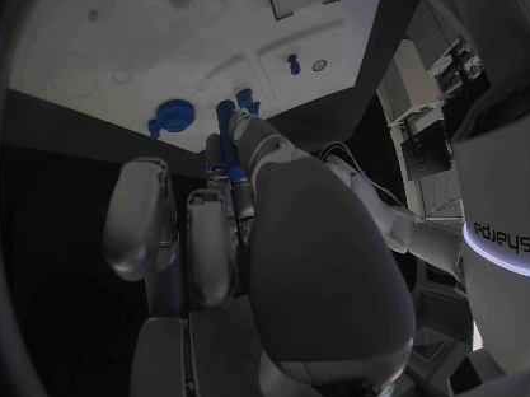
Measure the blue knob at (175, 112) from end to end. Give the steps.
Physical size ≈ 4.4 cm
Opposite edges: (175, 99), (175, 132)
Size in the image = 132 - 99 = 33 px
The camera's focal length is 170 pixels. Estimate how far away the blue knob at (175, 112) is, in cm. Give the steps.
Depth = focal length · physical size / size in the image = 170 · 4.4 / 33 = 22.7 cm
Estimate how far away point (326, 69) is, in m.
0.237
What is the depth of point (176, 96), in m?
0.199
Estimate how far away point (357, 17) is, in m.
0.156
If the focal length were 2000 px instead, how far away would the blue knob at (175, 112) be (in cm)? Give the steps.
Depth = focal length · physical size / size in the image = 2000 · 4.4 / 33 = 266.7 cm
